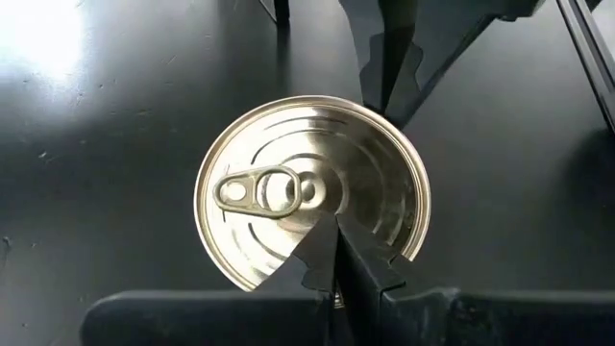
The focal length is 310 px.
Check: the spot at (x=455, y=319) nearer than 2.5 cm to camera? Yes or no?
no

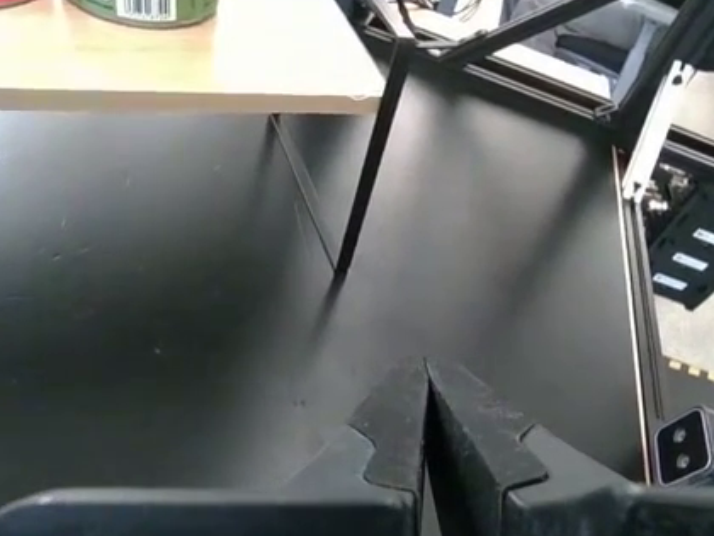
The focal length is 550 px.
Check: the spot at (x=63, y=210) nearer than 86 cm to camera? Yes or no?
yes

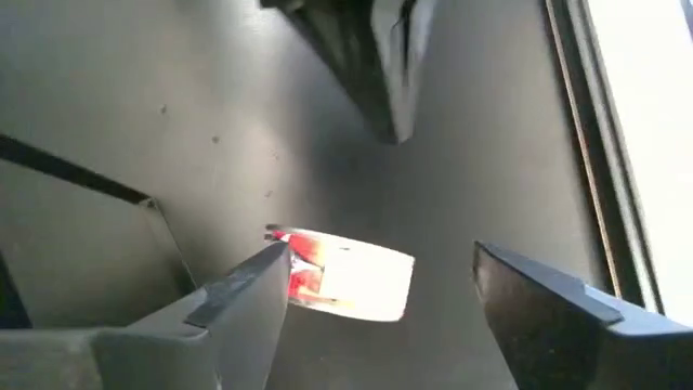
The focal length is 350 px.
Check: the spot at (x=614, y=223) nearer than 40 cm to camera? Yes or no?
yes

